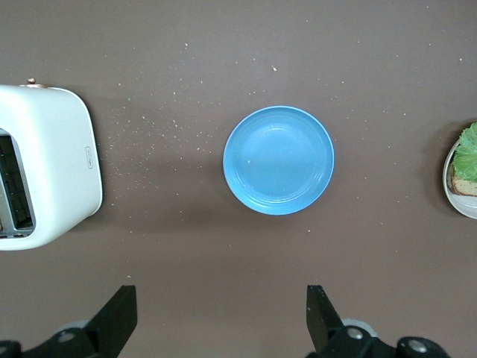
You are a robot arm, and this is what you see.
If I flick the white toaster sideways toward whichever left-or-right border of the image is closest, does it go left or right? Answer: left
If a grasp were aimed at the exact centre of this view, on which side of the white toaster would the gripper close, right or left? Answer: right
